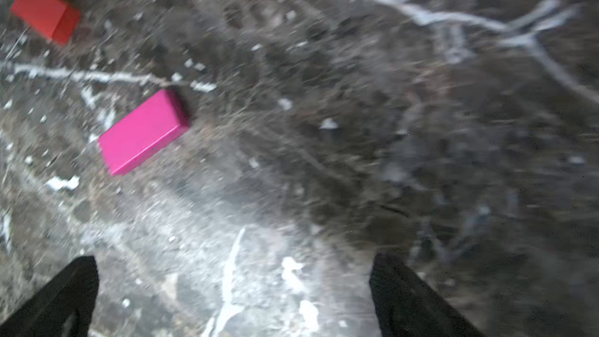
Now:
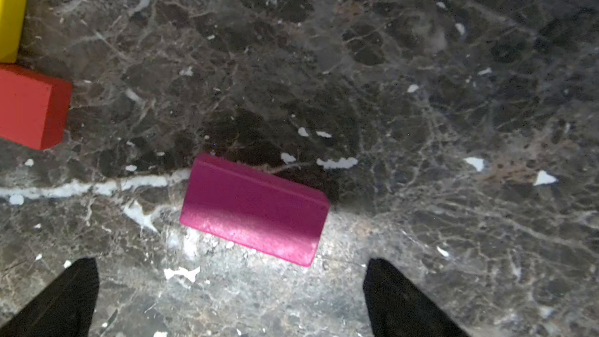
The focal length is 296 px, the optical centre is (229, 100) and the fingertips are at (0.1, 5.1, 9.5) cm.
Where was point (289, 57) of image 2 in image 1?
[192, 17]
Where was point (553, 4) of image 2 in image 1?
[349, 8]
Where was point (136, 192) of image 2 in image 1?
[91, 82]
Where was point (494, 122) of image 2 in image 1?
[301, 78]
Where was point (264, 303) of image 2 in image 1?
[138, 173]
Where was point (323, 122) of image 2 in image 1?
[201, 59]
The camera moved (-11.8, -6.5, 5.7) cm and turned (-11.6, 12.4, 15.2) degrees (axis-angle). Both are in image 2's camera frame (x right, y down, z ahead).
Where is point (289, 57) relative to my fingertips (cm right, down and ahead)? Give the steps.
In image 1: (192, 17)
Lens distortion: small
With the camera's turn undone = (192, 17) rotated by (11.6, -12.4, -15.2) degrees = (86, -36)
Disparity in x = 86 - 289 = -203 px
Pixels from centre = 86 - 229 = -143 px
Depth = (focal length * move right - pixels from centre * move ahead) / disparity = (296 * (-11.8) - (-143) * 5.7) / (-203) = (-3492.8 - (-815.1)) / (-203) = -2677.7 / (-203) = 13.2 cm
Right of the camera = (x - centre x) * depth / focal length = (289 - 229) * 13.2 / 296 = 2.7 cm
Down from the camera = (y - centre y) * depth / focal length = (57 - 100) * 13.2 / 296 = -1.9 cm
From the fingertips = (right, down, depth) - fingertips = (2.7, -1.9, 13.2) - (0.1, 5.1, 9.5) = (2.6, -7.0, 3.7) cm
If I closed now, would that point be between the fingertips? no
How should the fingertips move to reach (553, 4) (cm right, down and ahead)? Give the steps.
In image 1: (349, 8)
Lens distortion: small
With the camera's turn undone = (349, 8) rotated by (11.6, -12.4, -15.2) degrees = (251, -77)
Disparity in x = 251 - 553 = -302 px
Pixels from centre = 251 - 229 = 22 px
Depth = (focal length * move right - pixels from centre * move ahead) / disparity = (296 * (-11.8) - 22 * 5.7) / (-302) = (-3492.8 - 125.4) / (-302) = -3618.2 / (-302) = 12.0 cm
Right of the camera: about 13.2 cm
Down from the camera: about -3.7 cm
From the fingertips = (right, down, depth) - fingertips = (13.2, -3.7, 12.0) - (0.1, 5.1, 9.5) = (13.1, -8.8, 2.5) cm
If I closed now, would that point be between the fingertips? no
